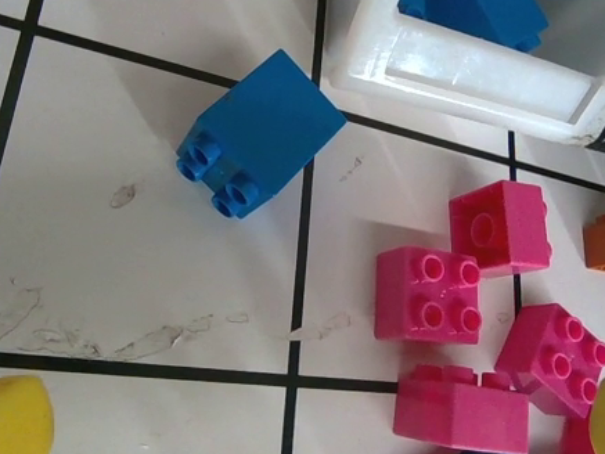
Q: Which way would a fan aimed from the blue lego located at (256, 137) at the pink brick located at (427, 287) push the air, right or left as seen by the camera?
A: Right.
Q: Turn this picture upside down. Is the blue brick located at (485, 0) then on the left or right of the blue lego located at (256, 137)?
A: Left.
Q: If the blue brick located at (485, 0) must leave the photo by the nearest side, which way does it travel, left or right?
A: Right.
